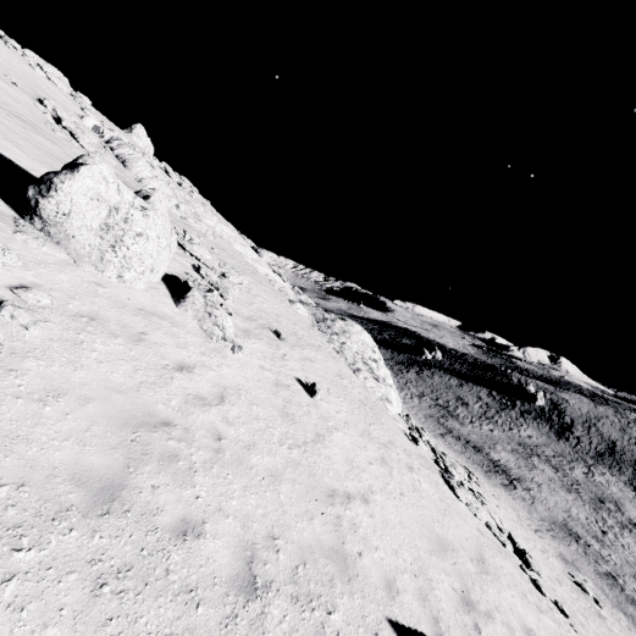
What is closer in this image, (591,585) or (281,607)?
(281,607)

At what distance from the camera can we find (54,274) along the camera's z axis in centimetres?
813

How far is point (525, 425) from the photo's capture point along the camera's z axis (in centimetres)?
6966

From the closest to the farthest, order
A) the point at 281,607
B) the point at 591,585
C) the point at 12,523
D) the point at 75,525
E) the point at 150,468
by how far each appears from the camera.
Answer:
the point at 12,523
the point at 75,525
the point at 281,607
the point at 150,468
the point at 591,585

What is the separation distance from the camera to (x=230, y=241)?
2678cm

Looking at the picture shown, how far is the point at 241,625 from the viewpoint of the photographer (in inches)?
181

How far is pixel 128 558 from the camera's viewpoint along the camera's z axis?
4367 mm

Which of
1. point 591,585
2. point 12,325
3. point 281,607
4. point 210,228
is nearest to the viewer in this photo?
point 281,607

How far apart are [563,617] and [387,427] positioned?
9241 mm

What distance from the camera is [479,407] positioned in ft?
236

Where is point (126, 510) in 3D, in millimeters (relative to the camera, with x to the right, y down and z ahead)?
(-2479, 2497, 4849)

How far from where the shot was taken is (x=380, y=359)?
26.9 metres

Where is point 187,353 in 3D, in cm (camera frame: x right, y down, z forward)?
(-324, 89, 947)

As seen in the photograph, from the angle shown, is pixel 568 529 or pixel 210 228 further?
pixel 568 529

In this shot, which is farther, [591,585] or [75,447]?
[591,585]

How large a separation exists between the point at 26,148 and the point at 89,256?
6.52m

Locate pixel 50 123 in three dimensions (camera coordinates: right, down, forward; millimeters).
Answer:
(-11697, -8433, 16790)

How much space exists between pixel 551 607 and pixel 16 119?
26.6 metres

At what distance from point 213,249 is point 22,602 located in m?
18.6

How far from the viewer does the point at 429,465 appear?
17.3 m

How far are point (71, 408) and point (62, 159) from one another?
42.1 feet

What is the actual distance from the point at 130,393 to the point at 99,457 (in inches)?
66.8

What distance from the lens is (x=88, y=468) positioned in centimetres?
499
